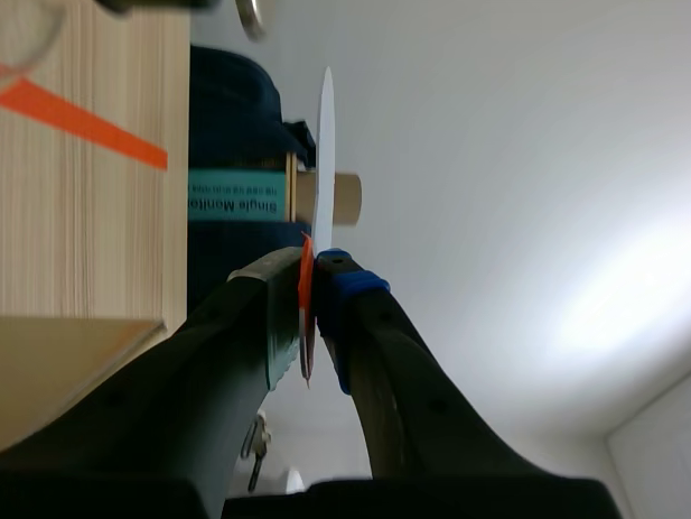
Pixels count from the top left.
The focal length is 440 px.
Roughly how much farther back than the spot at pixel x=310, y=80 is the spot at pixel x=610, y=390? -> 92 centimeters.
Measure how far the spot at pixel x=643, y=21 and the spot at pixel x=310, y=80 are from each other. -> 65 centimeters.
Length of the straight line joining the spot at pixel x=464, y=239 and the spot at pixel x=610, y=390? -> 117 centimeters.
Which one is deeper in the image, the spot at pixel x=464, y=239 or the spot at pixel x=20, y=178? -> The spot at pixel x=464, y=239.
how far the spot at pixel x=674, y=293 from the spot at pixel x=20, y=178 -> 165 centimeters.
